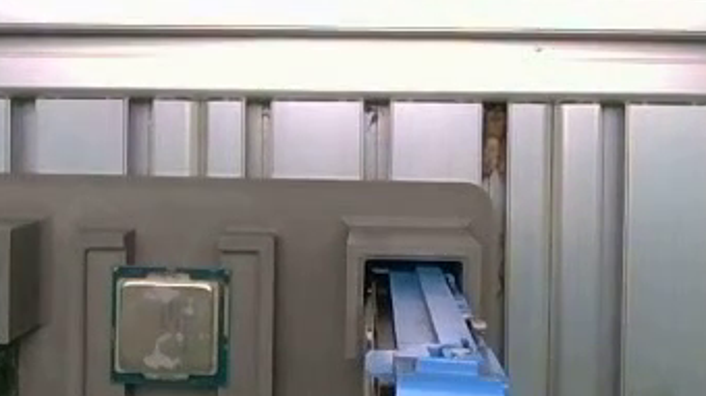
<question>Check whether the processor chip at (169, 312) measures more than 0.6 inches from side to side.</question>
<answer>Yes.</answer>
